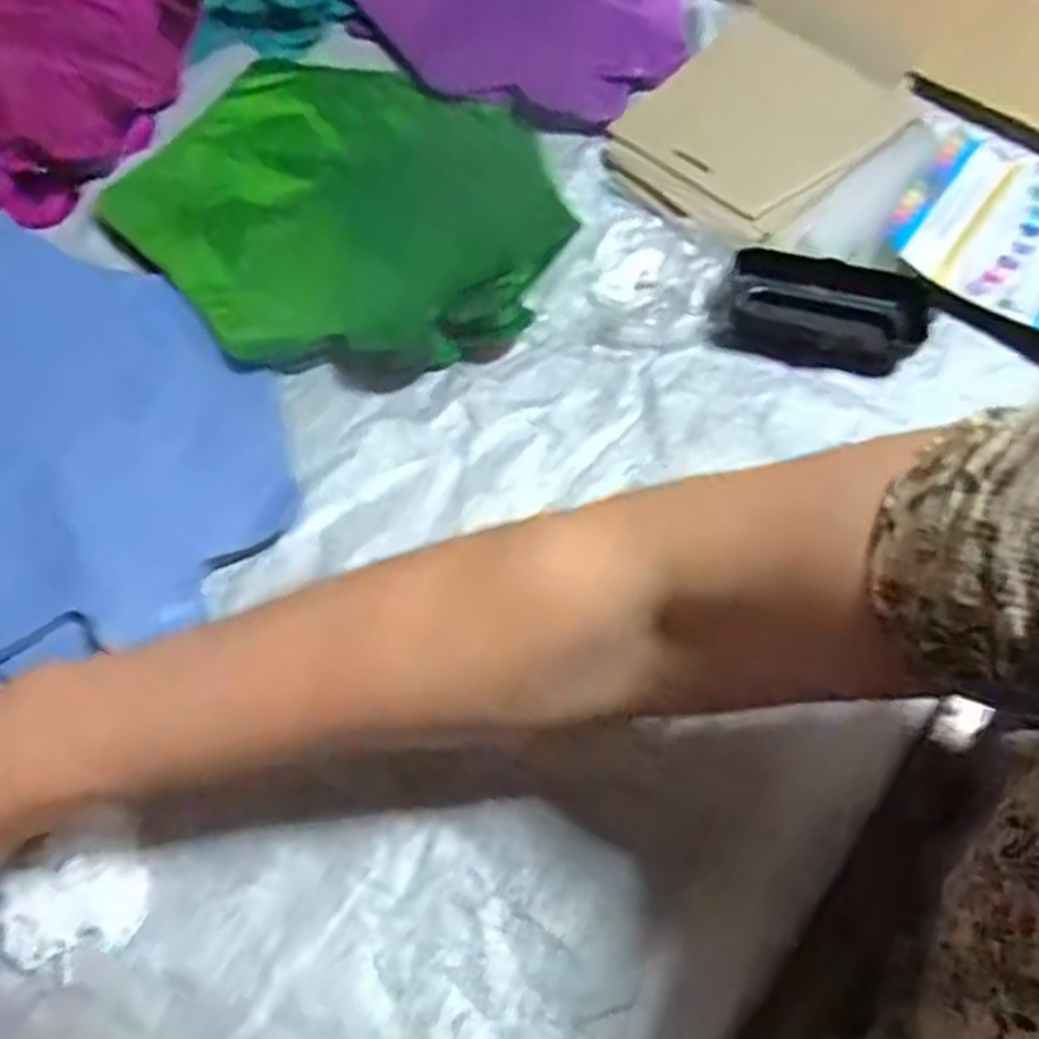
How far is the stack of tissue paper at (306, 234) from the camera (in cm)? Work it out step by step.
Endpoints: (96, 216), (574, 216)
Real size ≈ 28.2 cm
Size in the image = 574 - 96 = 478 px
Focal length ≈ 890 px
Depth = focal length * real size / size in the image = 890 * 28.2 / 478 = 52.5 cm
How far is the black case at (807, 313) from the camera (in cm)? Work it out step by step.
Endpoints: (713, 300), (928, 333)
Real size ≈ 12.2 cm
Size in the image = sqrt((928 - 713)^2 + (333 - 300)^2) = 218 px
Depth = focal length * real size / size in the image = 890 * 12.2 / 218 = 49.8 cm
